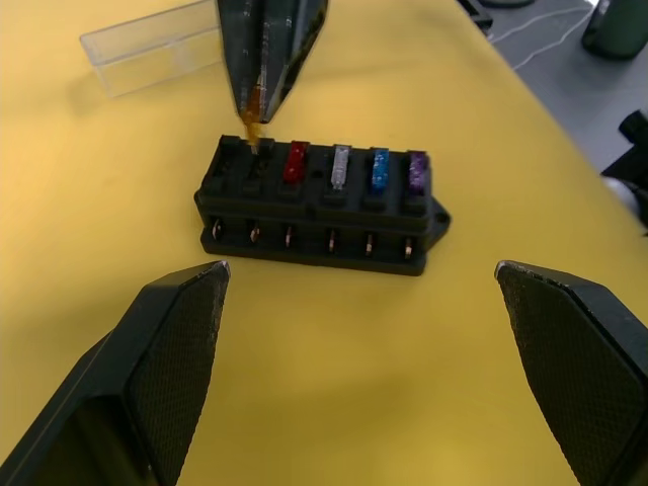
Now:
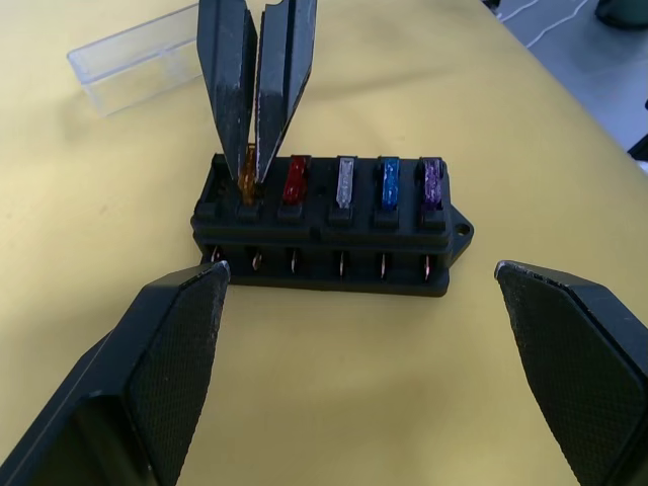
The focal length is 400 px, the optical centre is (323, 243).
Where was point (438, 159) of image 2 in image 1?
[423, 153]
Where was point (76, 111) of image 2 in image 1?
[85, 91]
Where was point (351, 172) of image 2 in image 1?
[346, 158]
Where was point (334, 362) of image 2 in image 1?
[321, 329]
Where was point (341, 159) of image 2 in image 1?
[337, 147]
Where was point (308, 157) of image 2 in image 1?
[307, 143]
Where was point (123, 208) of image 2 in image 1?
[128, 182]
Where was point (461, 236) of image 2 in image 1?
[440, 224]
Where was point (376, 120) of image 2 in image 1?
[369, 118]
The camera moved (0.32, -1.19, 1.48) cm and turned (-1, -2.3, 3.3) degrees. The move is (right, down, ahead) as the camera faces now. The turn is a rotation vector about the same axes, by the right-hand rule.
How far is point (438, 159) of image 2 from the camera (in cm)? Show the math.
In image 1: (423, 153)
Lens distortion: small
With the camera's turn undone = (423, 153) rotated by (1, 2.3, -3.3) degrees = (435, 138)
Shift in y = 138 − 159 = -21 px
Pixels from centre = 138 − 243 = -105 px
Depth = (focal length × move down − pixels from centre × move ahead) ÷ shift = (400 × (-1.19) − (-105) × 1.48) ÷ (-21) = (-476 − (-155.4)) ÷ (-21) = -320.6 ÷ (-21) = 15.3 cm
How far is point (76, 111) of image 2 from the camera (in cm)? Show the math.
In image 1: (85, 91)
Lens distortion: small
With the camera's turn undone = (85, 91) rotated by (1, 2.3, -3.3) degrees = (96, 100)
Shift in x = 96 − 76 = 20 px
Pixels from centre = 96 − 323 = -227 px
Depth = (focal length × move right − pixels from centre × move ahead) ÷ shift = (400 × 0.32 − (-227) × 1.48) ÷ 20 = (128 − (-335.96)) ÷ 20 = 463.96 ÷ 20 = 23.2 cm
